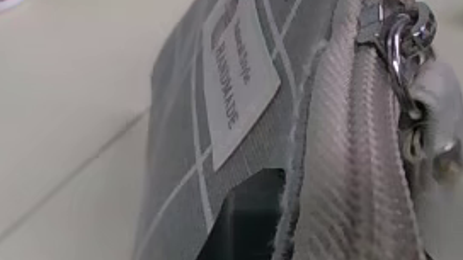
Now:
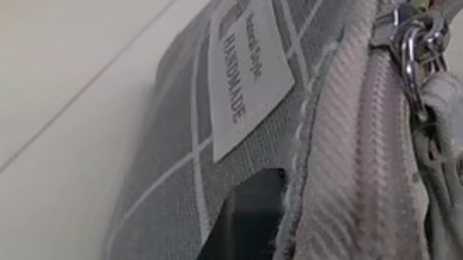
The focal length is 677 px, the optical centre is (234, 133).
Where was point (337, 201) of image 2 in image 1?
moved
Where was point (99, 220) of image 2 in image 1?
hidden
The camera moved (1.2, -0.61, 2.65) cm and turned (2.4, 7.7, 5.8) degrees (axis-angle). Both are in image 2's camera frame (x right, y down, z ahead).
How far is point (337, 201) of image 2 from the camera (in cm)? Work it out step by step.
Same point in image 1: it moved, so can't triangulate
Depth by eye ≈ 6.6 cm
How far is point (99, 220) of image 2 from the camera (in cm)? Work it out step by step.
Same point in image 1: hidden, so can't triangulate
Depth by eye ≈ 21.6 cm
